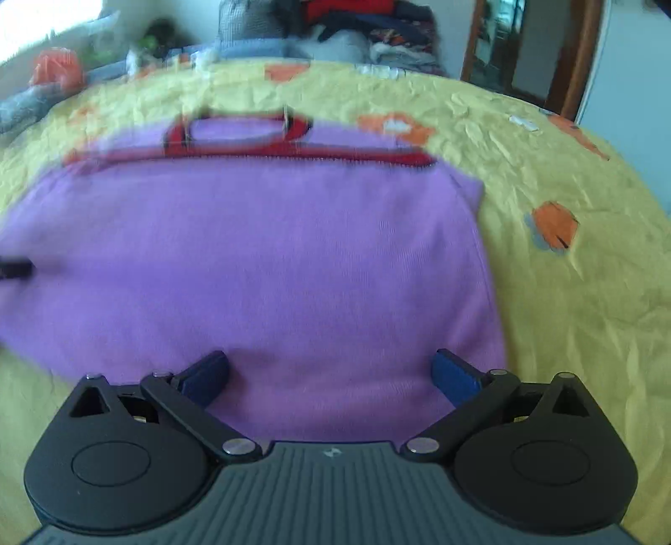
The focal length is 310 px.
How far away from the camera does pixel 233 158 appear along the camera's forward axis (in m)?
0.264

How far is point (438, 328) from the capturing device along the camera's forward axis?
0.520ft

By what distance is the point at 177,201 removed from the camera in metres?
0.223

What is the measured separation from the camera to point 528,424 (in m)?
0.057

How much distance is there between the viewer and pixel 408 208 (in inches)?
8.65

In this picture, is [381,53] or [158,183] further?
[381,53]

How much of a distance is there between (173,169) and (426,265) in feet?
0.780

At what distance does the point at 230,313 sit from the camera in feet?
0.532

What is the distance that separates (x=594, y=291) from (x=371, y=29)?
1962 mm

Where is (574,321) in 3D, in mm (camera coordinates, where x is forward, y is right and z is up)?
(164, 161, -25)

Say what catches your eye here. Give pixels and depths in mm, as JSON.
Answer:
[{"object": "yellow cover", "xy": [565, 293], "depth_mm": 179}]

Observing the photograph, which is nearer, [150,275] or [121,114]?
[150,275]

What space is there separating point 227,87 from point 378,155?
351 mm

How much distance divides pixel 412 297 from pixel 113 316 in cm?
17.8

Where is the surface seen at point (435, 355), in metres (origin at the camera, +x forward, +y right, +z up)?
(0.135, 0.046, -0.033)

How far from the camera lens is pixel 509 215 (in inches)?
9.09

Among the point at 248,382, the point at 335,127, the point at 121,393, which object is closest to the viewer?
the point at 121,393

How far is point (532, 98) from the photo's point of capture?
2.706m
